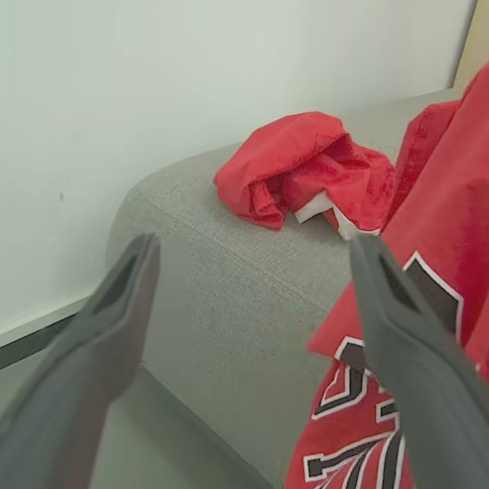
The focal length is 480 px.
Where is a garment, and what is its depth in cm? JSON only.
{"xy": [301, 171], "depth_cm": 49.6}
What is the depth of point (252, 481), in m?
0.61
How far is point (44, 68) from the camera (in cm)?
58.9
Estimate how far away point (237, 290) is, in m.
0.48
